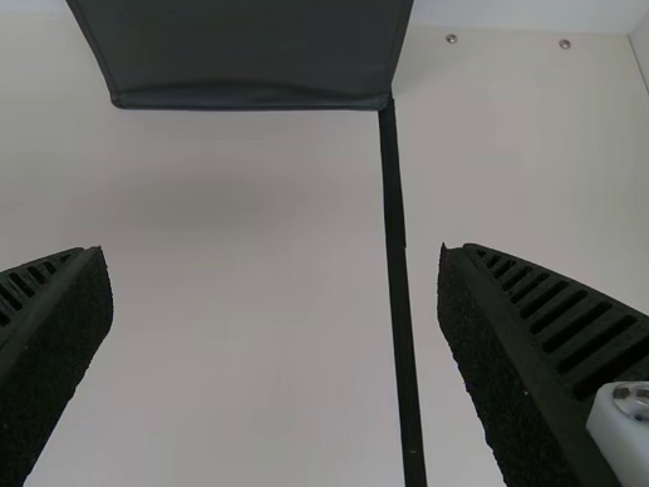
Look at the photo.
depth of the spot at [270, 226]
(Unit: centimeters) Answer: Around 47.2 cm.
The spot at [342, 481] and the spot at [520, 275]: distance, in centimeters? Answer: Around 34.2 cm.
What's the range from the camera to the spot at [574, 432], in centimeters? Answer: Around 6.7 cm.
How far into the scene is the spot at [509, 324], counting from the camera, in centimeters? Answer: Around 8.7 cm.
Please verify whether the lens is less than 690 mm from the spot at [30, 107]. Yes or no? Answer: Yes.
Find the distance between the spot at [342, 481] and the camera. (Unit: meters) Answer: Around 0.390 m.
